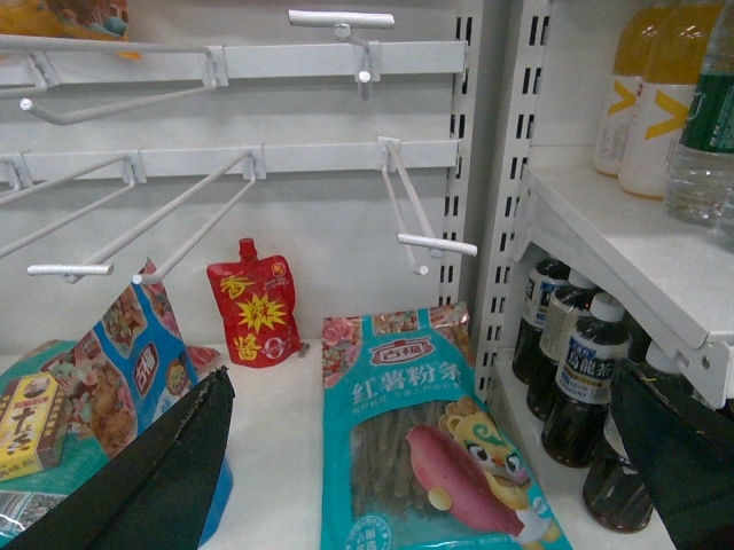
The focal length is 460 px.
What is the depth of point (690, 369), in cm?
26.2
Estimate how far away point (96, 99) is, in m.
0.478
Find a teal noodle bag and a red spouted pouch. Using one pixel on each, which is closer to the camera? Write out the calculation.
Teal noodle bag: pixel (424, 472), depth ≈ 40.6 cm
Red spouted pouch: pixel (254, 289), depth ≈ 55.8 cm
Comparison: 40.6 < 55.8
Answer: teal noodle bag
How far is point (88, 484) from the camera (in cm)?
6.7
